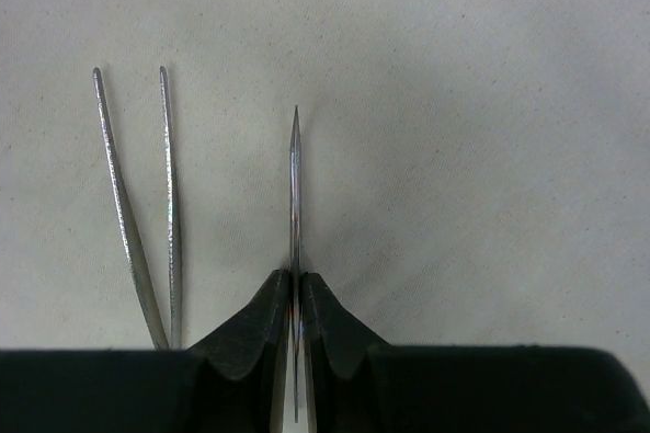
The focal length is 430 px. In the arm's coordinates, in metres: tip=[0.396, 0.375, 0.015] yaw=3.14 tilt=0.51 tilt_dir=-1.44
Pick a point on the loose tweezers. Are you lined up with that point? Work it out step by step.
Loose tweezers: pixel (172, 221)
Where the gripper would land: (288, 274)
Gap right in the picture ≈ -0.037 m
Gap up in the picture ≈ 0.021 m
Picture right, in the arm's axes = (cos(yaw), sin(yaw)) = (cos(3.14), sin(3.14)) = (-1.000, 0.002)
Picture up, in the arm's axes = (-sin(yaw), cos(yaw)) = (-0.002, -1.000)
Move = gap right · picture right + gap up · picture up = -0.037 · (-1.000, 0.002) + 0.021 · (-0.002, -1.000) = (0.037, -0.021) m
Target = tip + move = (0.396, 0.375) + (0.037, -0.021) = (0.433, 0.354) m
Length of the move = √(0.037² + (-0.021)²) = 0.043 m
Lined up (within 0.02 m)? 0.043 ≥ 0.02, so no
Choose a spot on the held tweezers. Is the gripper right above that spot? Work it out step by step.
Held tweezers: pixel (295, 200)
Where the gripper would land: (288, 274)
Gap right in the picture ≈ 0.003 m
Gap up in the picture ≈ 0.029 m
Picture right, in the arm's axes = (cos(yaw), sin(yaw)) = (cos(3.14), sin(3.14)) = (-1.000, 0.002)
Picture up, in the arm's axes = (-sin(yaw), cos(yaw)) = (-0.002, -1.000)
Move = gap right · picture right + gap up · picture up = 0.003 · (-1.000, 0.002) + 0.029 · (-0.002, -1.000) = (-0.003, -0.029) m
Target = tip + move = (0.396, 0.375) + (-0.003, -0.029) = (0.393, 0.346) m
Length of the move = √((-0.003)² + (-0.029)²) = 0.029 m
Lined up (within 0.02 m)? 0.029 ≥ 0.02, so no
